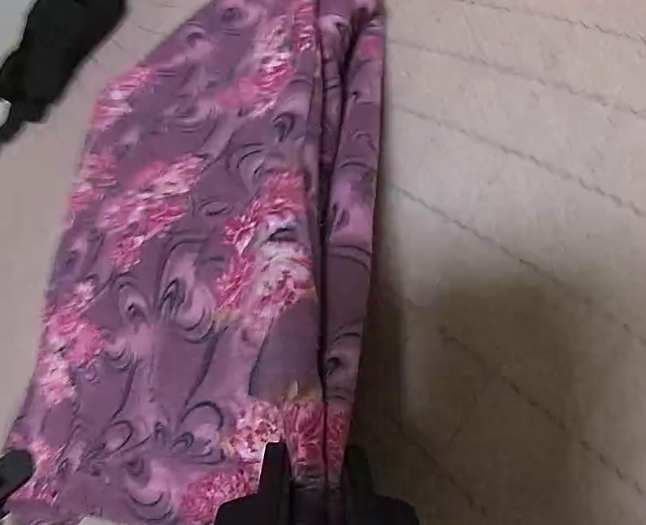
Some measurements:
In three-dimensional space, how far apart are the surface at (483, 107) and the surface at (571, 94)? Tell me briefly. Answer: Best guess: 3.1 centimeters.
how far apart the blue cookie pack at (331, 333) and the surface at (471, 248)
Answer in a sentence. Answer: I can't spot any blue cookie pack.
